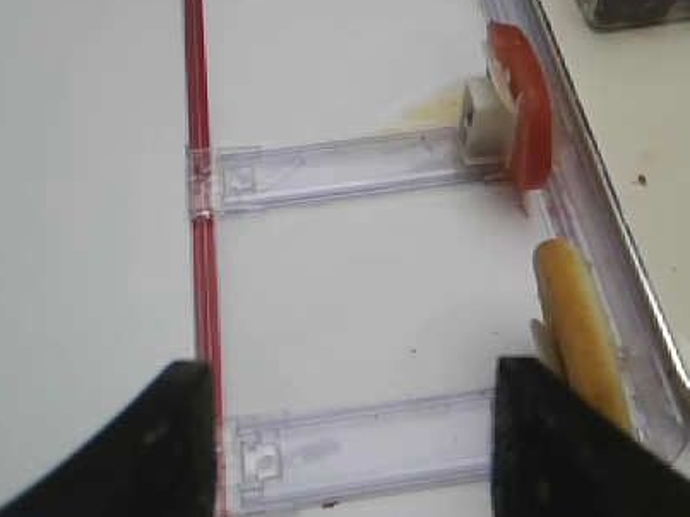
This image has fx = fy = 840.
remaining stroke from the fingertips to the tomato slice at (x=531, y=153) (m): 0.246
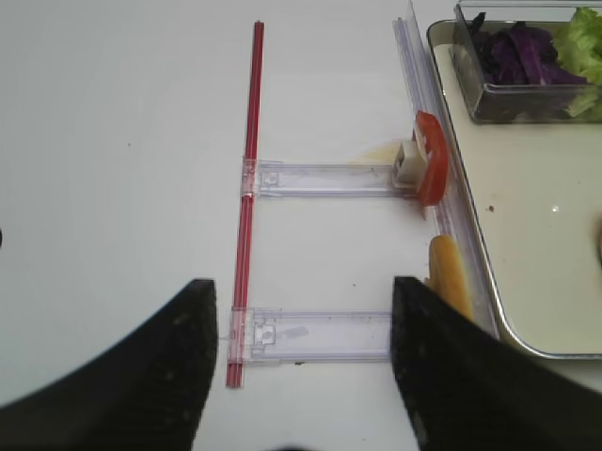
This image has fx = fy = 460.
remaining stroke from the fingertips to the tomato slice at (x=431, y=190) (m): 0.236
